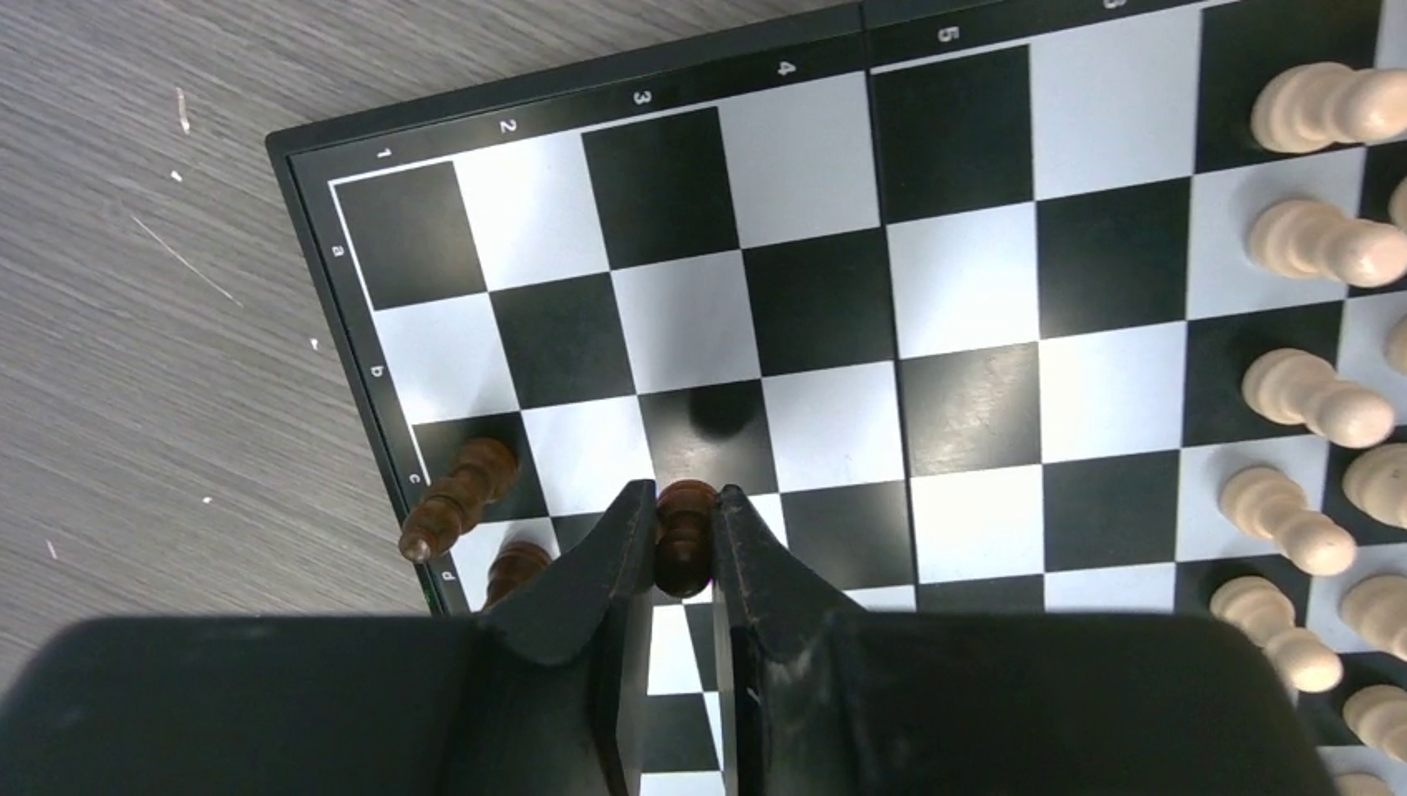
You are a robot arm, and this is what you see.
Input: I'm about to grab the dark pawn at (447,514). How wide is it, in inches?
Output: 0.6
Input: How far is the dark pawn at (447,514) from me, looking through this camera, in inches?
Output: 6.4
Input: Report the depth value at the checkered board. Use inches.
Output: 6.5
